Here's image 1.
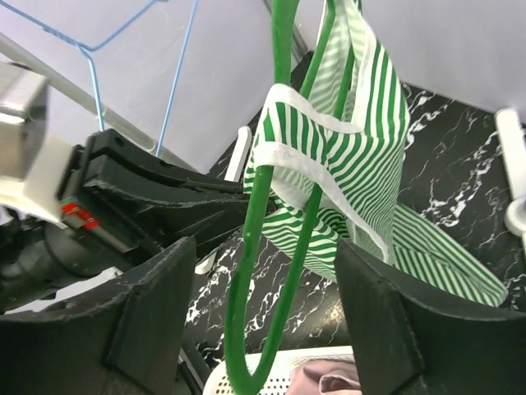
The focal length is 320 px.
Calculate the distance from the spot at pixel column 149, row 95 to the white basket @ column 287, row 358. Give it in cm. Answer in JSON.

{"answer_cm": 57.3}

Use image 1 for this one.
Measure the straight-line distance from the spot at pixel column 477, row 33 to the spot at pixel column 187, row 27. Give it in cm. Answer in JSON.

{"answer_cm": 51.1}

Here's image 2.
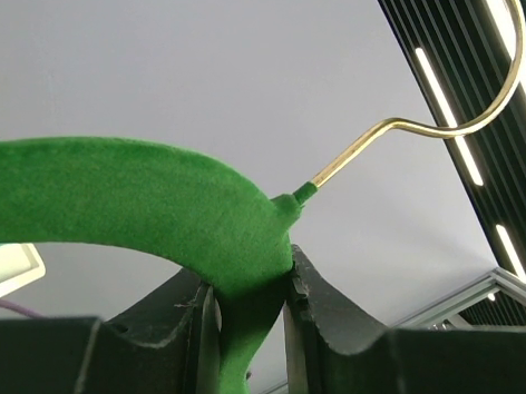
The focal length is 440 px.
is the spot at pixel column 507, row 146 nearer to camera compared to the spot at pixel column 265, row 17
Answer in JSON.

{"answer": false}

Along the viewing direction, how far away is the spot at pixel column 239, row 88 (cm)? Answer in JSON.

{"answer_cm": 81.7}

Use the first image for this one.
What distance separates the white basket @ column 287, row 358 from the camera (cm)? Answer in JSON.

{"answer_cm": 49.1}

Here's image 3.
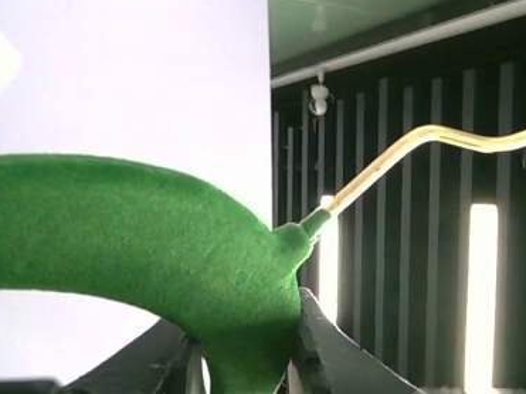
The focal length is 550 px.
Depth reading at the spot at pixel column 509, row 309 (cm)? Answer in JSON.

{"answer_cm": 189.4}

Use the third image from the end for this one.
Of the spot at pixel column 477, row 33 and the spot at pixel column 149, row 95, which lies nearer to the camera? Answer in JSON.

{"answer": "spot at pixel column 477, row 33"}

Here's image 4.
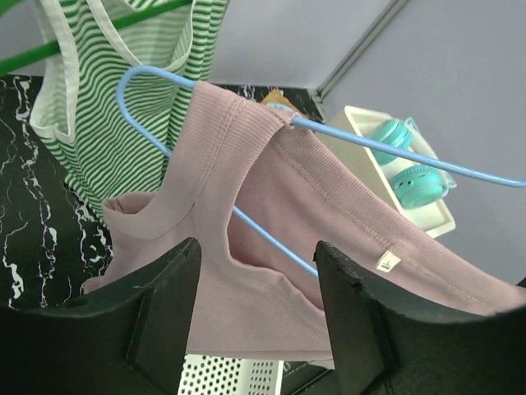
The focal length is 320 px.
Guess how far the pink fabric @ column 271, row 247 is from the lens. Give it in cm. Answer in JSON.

{"answer_cm": 22.8}

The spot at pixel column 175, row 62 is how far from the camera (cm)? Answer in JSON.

{"answer_cm": 37.3}

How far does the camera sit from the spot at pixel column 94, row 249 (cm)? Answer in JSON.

{"answer_cm": 54.0}

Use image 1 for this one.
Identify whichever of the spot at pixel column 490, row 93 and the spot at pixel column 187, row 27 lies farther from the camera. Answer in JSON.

{"answer": "spot at pixel column 187, row 27"}

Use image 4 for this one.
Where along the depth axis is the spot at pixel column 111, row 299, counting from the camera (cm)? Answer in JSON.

{"answer_cm": 7.5}

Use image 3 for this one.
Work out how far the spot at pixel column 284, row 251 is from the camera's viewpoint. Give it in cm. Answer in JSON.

{"answer_cm": 10.3}

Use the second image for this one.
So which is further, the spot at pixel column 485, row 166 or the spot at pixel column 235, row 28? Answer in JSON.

{"answer": "spot at pixel column 485, row 166"}

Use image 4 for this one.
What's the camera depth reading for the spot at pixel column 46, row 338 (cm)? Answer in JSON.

{"answer_cm": 4.8}

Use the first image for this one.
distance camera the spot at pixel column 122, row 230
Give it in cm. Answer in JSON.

{"answer_cm": 18.8}

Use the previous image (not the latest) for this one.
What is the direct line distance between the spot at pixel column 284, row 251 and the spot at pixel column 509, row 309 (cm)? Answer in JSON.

{"answer_cm": 201.9}

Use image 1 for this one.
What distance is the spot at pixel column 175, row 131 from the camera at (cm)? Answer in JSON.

{"answer_cm": 75.9}

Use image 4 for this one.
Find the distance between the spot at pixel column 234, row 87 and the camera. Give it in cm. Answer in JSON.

{"answer_cm": 88.6}

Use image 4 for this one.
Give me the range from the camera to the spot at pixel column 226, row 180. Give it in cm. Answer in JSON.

{"answer_cm": 17.6}

